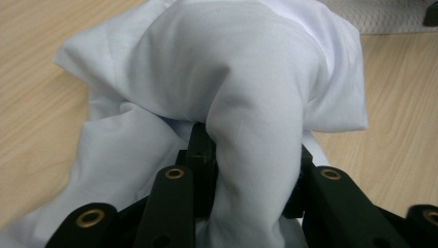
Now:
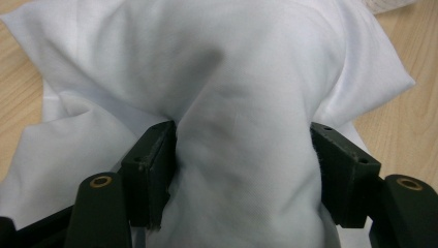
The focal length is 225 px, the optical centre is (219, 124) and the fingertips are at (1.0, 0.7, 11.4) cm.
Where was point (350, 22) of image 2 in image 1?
[336, 49]
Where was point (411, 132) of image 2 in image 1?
[376, 146]
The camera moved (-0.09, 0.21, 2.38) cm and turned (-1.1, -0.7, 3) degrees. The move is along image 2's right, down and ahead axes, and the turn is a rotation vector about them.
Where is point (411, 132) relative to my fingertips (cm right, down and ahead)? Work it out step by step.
Same point in image 1: (376, 146)
Lens distortion: small
With the camera's turn undone = (376, 146) rotated by (1.1, 0.7, -3) degrees = (381, 133)
Shift in x = 381 - 411 = -30 px
Pixels from centre = 381 - 219 = 162 px
Depth = (focal length × move right - pixels from centre × move ahead) / shift = (225 × (-0.09) - 162 × 2.38) / (-30) = (-20.25 - 385.56) / (-30) = -405.81 / (-30) = 13.5 cm
Right of the camera ≈ 11.7 cm
Down from the camera ≈ 0.5 cm
Offset = (right, down, depth) - fingertips = (11.7, 0.5, 13.5) - (1.0, 0.7, 11.4) = (10.7, -0.2, 2.1) cm
Between the fingers? no
